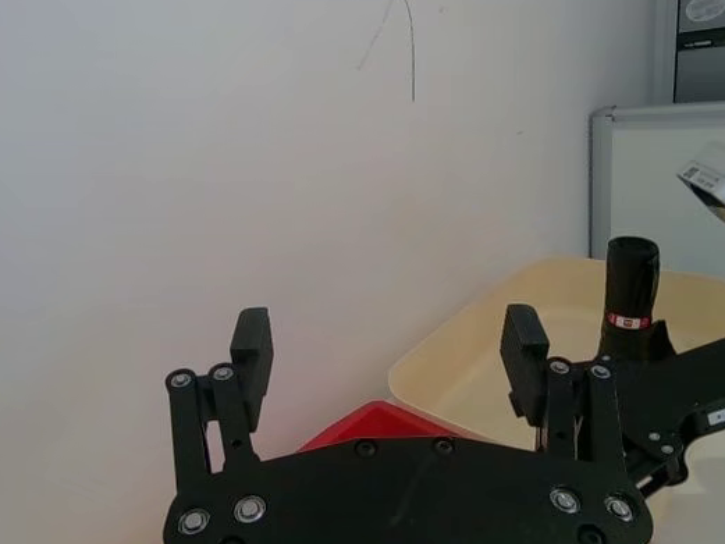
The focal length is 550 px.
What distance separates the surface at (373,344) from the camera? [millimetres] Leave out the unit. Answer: 591
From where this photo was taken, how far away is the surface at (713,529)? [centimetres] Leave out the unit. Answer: 39.0
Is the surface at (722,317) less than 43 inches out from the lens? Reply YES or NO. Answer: YES
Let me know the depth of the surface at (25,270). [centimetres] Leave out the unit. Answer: 34.7
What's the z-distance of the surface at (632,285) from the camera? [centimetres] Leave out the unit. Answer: 45.7
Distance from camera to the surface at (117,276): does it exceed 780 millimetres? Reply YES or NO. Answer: NO
